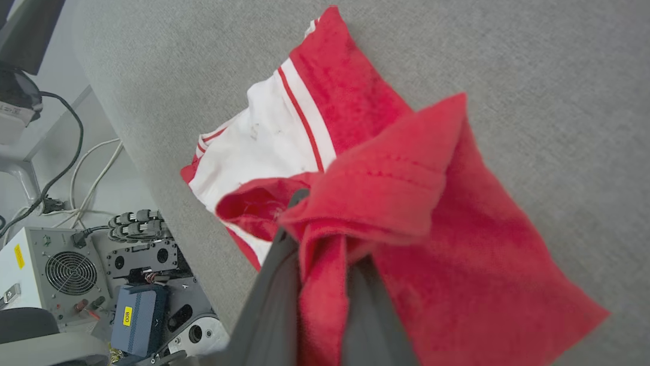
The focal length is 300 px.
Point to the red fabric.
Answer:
[471,278]

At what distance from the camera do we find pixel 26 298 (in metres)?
0.52

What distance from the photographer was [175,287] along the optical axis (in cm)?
52.7

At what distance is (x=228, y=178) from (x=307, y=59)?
0.11 m

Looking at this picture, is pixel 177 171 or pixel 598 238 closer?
pixel 598 238

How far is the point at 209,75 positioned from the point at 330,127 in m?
0.15

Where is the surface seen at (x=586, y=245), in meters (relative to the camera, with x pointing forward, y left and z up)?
(0.158, -0.141, -0.034)

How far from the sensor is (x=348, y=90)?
0.656 feet

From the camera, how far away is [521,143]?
17.7 centimetres

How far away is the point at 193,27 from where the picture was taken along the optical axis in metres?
0.29

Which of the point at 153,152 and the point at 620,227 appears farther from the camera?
the point at 153,152

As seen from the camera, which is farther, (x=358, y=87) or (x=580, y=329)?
(x=358, y=87)

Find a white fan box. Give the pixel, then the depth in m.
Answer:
(46, 267), 0.548 m

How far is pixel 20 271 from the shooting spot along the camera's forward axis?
0.54 meters

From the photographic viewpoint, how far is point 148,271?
1.670 feet

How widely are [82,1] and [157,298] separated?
0.48 m

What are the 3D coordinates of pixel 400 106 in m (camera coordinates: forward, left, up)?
(0.198, -0.051, 0.052)

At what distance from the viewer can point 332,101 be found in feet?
0.66

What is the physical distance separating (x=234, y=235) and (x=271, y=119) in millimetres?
96
